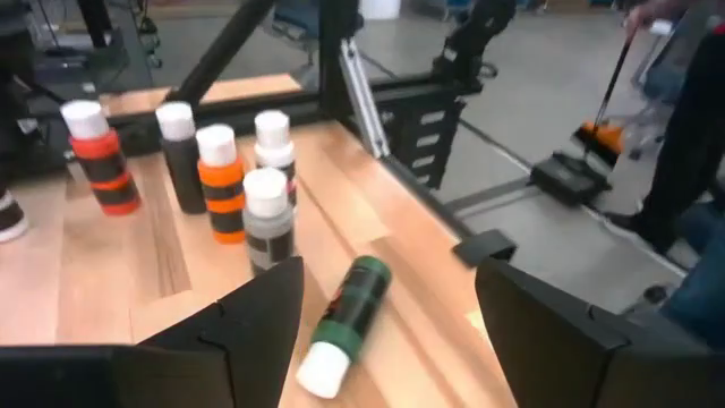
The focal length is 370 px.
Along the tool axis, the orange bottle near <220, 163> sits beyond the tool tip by 173 mm.
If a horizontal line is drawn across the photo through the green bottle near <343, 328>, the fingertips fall above it.
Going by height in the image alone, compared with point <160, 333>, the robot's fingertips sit higher.
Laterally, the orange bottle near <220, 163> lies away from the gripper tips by 119 mm to the left.
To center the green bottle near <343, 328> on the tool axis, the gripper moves 24 mm to the left and 96 mm down.
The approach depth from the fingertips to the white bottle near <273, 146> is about 201 mm.
